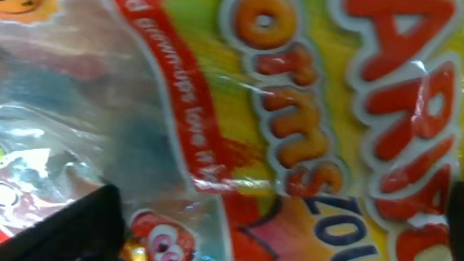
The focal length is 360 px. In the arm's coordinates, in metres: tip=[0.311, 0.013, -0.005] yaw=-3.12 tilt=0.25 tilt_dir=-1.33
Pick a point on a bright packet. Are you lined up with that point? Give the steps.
Bright packet: pixel (263, 42)
Spot straight below the gripper: (277, 212)
Error right in the image ≈ -0.001 m
Error up in the image ≈ 0.046 m
Image right, in the arm's axes = (cos(yaw), sin(yaw)) = (cos(-3.12), sin(-3.12)) = (-1.000, -0.022)
Image up, in the arm's axes = (-sin(yaw), cos(yaw)) = (0.022, -1.000)
Move = error right × image right + error up × image up = -0.001 × (-1.000, -0.022) + 0.046 × (0.022, -1.000) = (0.002, -0.046) m
New position = tip + move = (0.311, 0.013) + (0.002, -0.046) = (0.313, -0.033) m
Length of the move = √(0.002² + (-0.046)²) = 0.046 m
Lined up (within 0.02 m)? 0.046 ≥ 0.02, so no
